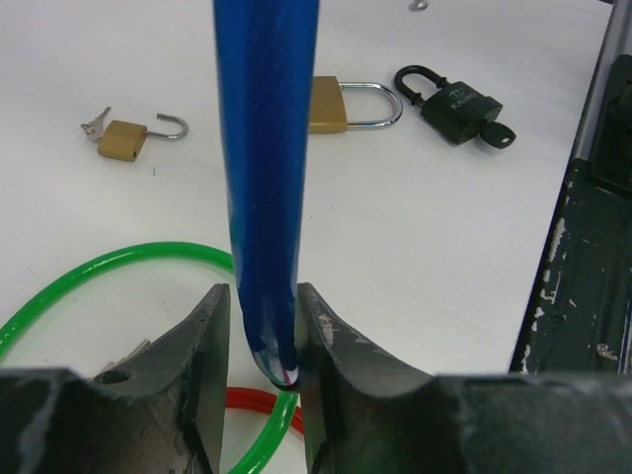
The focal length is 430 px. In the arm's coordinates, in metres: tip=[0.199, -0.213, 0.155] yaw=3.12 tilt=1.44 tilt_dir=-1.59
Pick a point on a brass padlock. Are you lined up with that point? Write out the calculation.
Brass padlock: at (328, 111)
Going straight down, the gripper lands at: (263, 291)
Error right in the image ≈ 0.057 m
Error up in the image ≈ 0.237 m
Image right, in the arm's axes = (cos(yaw), sin(yaw)) = (cos(3.12), sin(3.12)) = (-1.000, 0.022)
Image up, in the arm's axes = (-sin(yaw), cos(yaw)) = (-0.022, -1.000)
Move = error right × image right + error up × image up = 0.057 × (-1.000, 0.022) + 0.237 × (-0.022, -1.000) = (-0.062, -0.236) m
New position = tip + move = (0.199, -0.213) + (-0.062, -0.236) = (0.137, -0.449) m
Length of the move = √((-0.062)² + (-0.236)²) = 0.244 m
Lined up (within 0.02 m)? 0.244 ≥ 0.02, so no
